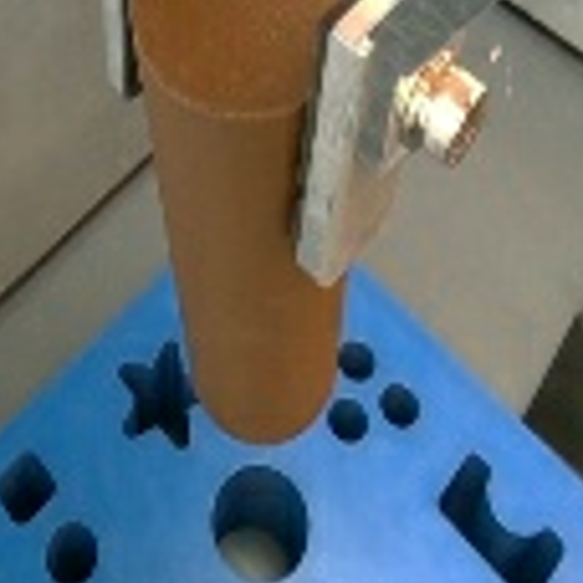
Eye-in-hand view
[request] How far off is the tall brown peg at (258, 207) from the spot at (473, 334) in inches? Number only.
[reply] 14.2
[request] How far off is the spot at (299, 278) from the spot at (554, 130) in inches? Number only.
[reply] 18.0
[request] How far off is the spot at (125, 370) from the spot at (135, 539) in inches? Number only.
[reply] 2.7
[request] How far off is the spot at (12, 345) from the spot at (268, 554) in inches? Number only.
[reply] 6.6
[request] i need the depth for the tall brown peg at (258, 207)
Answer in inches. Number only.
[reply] 5.5
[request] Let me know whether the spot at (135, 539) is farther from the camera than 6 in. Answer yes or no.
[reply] Yes
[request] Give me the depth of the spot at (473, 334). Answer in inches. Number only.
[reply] 19.0
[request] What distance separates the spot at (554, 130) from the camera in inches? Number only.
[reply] 22.6
